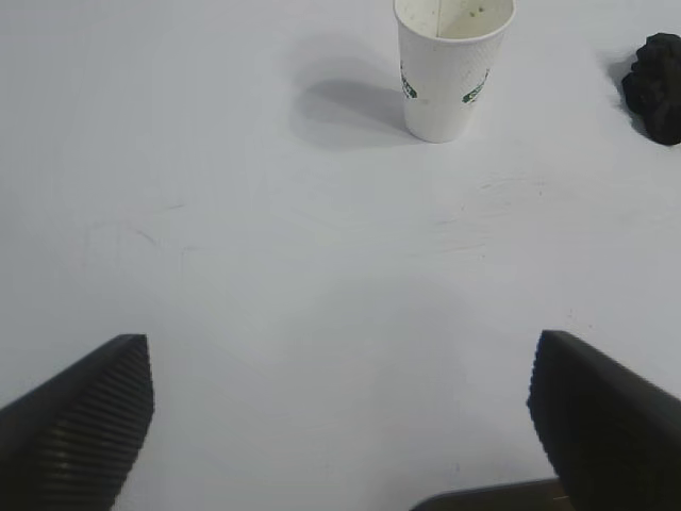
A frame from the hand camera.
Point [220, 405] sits 369 mm from the camera.
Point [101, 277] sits 422 mm from the camera.
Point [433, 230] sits 436 mm from the camera.
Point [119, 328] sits 400 mm from the camera.
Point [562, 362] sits 109 mm from the camera.
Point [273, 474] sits 346 mm from the camera.
